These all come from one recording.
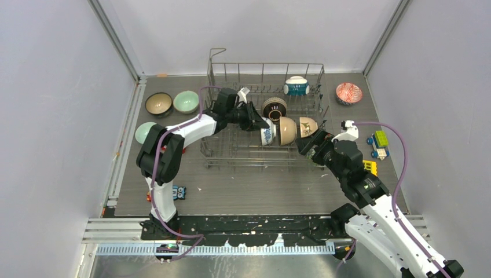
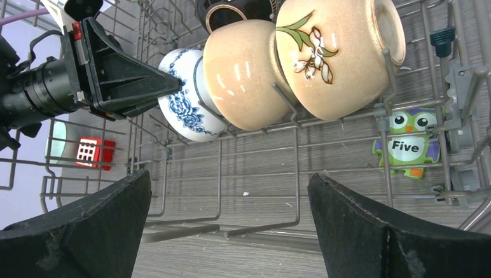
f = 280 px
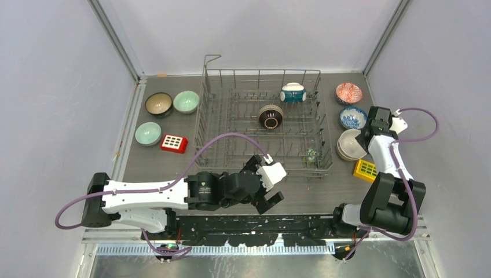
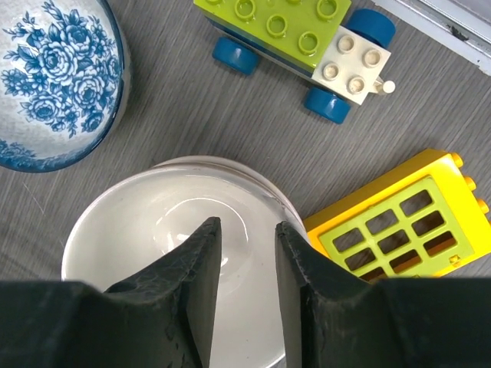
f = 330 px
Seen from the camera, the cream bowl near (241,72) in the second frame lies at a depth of 24.4 centimeters.
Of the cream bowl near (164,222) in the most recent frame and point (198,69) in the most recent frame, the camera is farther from point (198,69) in the most recent frame.
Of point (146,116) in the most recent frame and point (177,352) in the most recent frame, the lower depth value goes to point (177,352) in the most recent frame.
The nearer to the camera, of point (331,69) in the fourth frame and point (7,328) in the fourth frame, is point (7,328) in the fourth frame.
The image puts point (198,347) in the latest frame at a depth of 8.7 centimeters.
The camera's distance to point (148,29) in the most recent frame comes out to 22.1 centimeters.
